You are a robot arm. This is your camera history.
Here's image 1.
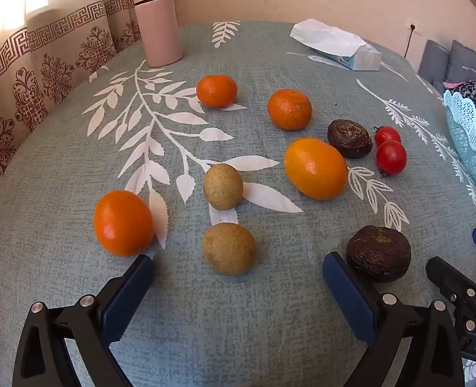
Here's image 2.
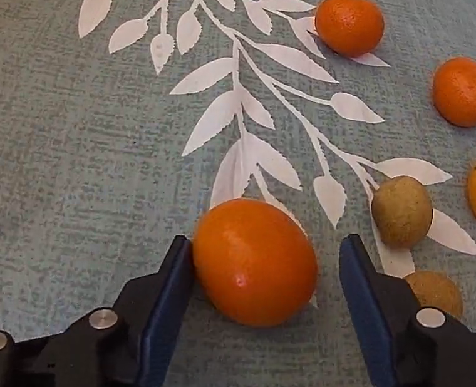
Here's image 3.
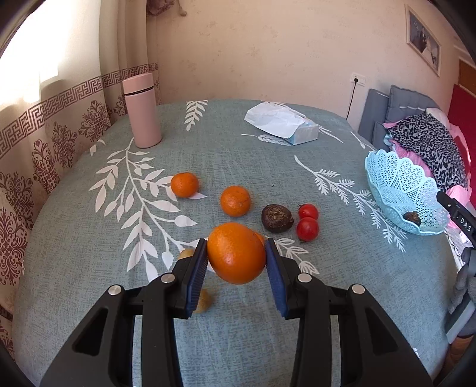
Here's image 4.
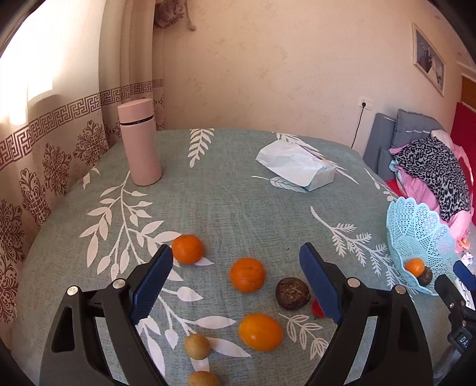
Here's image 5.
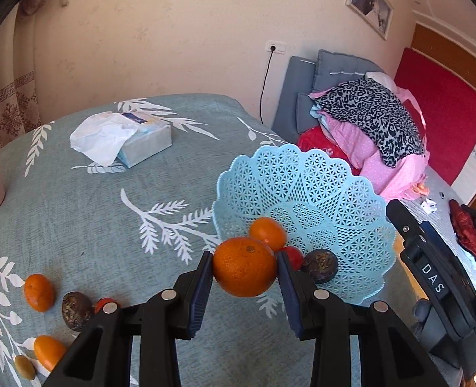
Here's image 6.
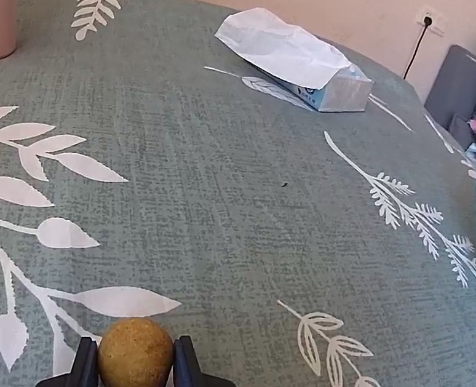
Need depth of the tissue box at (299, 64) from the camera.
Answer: ~34.8 cm
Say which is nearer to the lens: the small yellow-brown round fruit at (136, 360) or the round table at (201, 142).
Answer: the small yellow-brown round fruit
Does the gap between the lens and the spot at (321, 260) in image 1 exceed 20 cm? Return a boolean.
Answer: false
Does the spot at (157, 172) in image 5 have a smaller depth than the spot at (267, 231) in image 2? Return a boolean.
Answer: false
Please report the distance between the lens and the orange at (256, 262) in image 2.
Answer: ~10.6 cm
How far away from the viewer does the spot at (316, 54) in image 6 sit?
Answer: ~34.9 cm
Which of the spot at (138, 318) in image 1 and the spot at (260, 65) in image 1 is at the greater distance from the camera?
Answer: the spot at (260, 65) in image 1
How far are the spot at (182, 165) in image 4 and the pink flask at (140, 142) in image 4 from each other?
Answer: ~12.2 cm
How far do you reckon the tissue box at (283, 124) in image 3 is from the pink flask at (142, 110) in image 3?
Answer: ~29.5 cm
